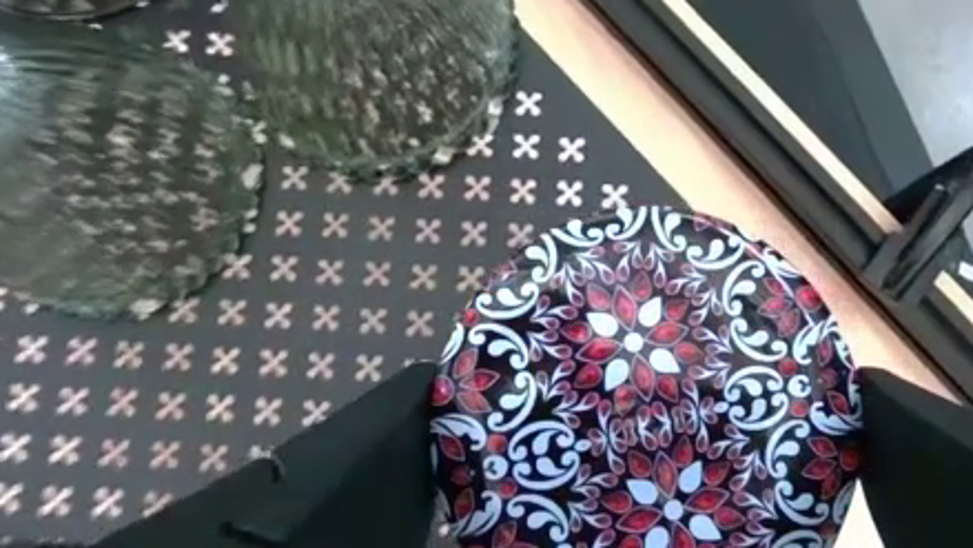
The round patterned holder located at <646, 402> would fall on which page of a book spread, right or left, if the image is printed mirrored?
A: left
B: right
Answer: A
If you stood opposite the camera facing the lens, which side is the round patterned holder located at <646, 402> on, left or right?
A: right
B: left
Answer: B
